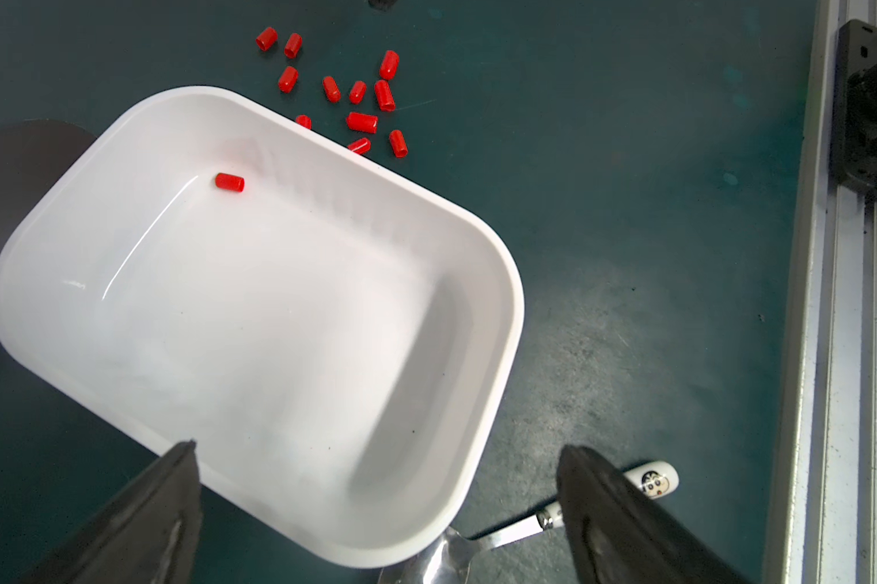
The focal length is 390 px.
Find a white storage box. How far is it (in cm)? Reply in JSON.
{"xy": [292, 321], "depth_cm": 24.4}
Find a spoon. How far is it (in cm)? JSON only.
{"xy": [426, 580], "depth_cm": 18.7}
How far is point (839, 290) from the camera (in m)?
0.28
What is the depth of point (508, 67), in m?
0.34
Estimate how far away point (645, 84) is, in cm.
34.6
